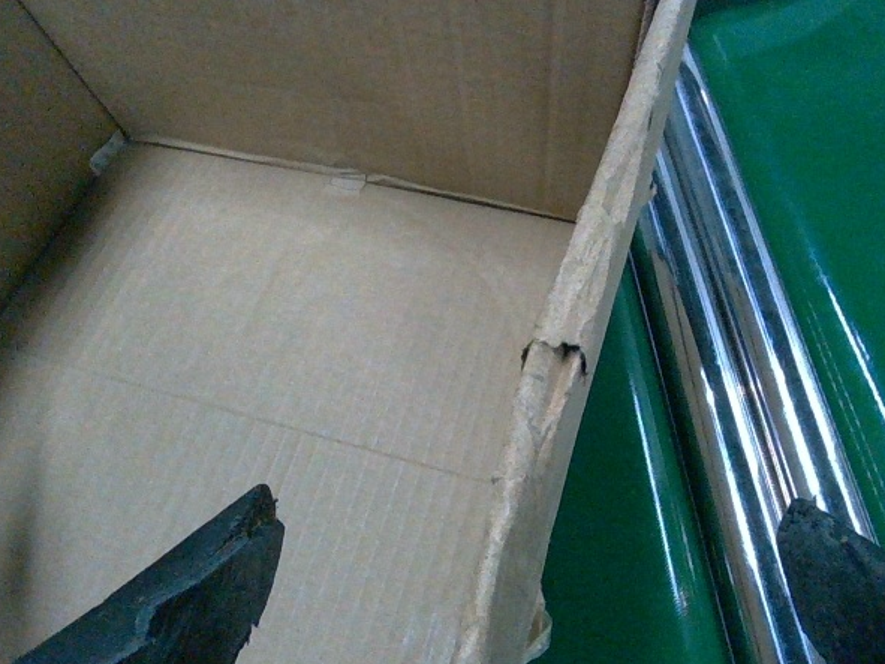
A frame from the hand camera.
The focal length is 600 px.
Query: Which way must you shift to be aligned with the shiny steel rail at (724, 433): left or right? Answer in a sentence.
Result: To bring the tool in line with the shiny steel rail at (724, 433), nudge it right.
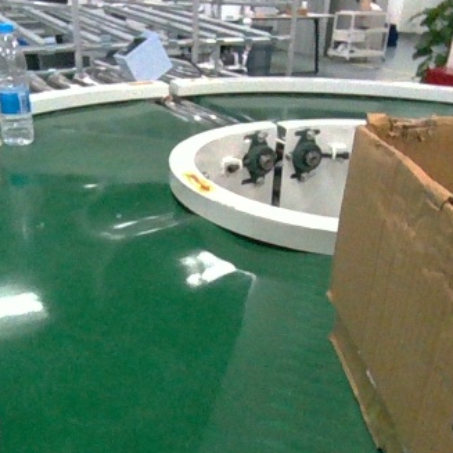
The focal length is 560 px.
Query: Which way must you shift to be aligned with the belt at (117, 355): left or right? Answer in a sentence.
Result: To bring the tool in line with the belt at (117, 355), nudge it left.
